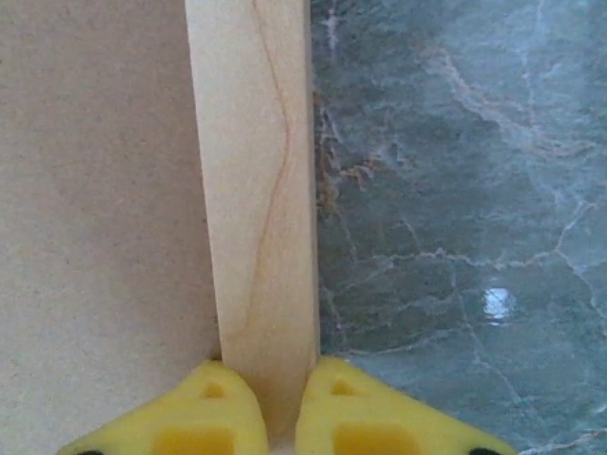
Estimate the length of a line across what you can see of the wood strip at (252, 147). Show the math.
True size ≈ 1.6 cm
Edges: (201, 149), (312, 145)
Apparent size = √((312 − 201)² + (149 − 145)²) = 111 px
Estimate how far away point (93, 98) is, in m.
0.090
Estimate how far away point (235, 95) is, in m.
0.075
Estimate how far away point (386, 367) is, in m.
0.102
